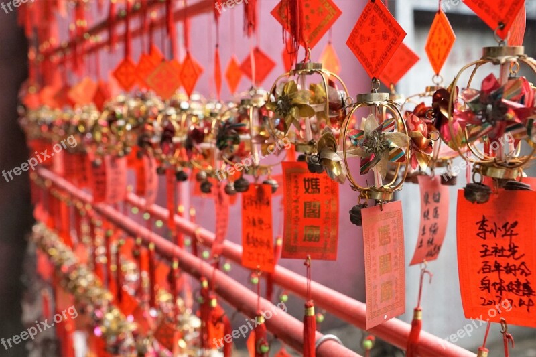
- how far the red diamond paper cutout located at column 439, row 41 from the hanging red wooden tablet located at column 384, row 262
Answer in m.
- 0.257 m
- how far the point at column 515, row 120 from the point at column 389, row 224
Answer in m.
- 0.166 m
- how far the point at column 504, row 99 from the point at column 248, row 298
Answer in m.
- 0.513 m
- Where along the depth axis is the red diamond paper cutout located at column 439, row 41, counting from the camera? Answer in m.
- 0.893 m
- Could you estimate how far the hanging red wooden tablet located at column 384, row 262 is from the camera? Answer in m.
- 0.779 m
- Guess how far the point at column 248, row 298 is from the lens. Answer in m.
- 1.083 m
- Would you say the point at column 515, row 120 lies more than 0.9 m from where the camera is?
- no
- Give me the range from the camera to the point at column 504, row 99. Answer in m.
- 0.665 m
